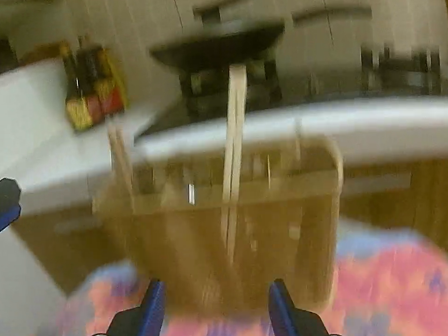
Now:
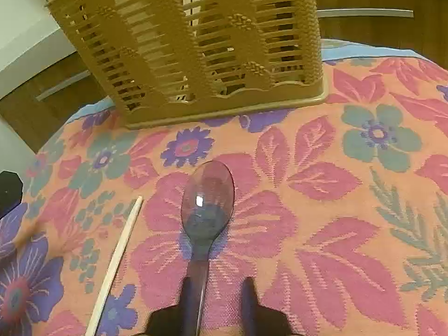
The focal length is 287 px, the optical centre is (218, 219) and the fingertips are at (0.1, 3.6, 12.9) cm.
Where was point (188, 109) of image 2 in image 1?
[217, 307]
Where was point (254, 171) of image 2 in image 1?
out of view
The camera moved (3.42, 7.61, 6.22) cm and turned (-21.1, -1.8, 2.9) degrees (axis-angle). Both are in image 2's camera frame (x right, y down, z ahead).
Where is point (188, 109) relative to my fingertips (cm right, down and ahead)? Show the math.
Match in image 1: (217, 307)
Lens distortion: too large to triangulate
Depth ≈ 22.3 cm
Right of the camera ≈ -2.5 cm
Down from the camera ≈ -9.1 cm
From the fingertips = (right, down, depth) - fingertips = (-2.5, -9.1, 22.3) - (0.1, 3.6, 12.9) = (-2.6, -12.7, 9.4) cm
Between the fingers? no
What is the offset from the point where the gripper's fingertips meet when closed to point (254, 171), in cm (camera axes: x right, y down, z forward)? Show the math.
Match in image 1: out of view, so can't triangulate
Depth ≈ 18.1 cm
Right of the camera = (x - centre x) * depth / focal length = (254 - 218) * 18.1 / 287 = 2.3 cm
Down from the camera = (y - centre y) * depth / focal length = (171 - 219) * 18.1 / 287 = -3.0 cm
From the fingertips = (right, down, depth) - fingertips = (2.3, -3.0, 18.1) - (0.1, 3.6, 12.9) = (2.2, -6.6, 5.2) cm
Between the fingers? no
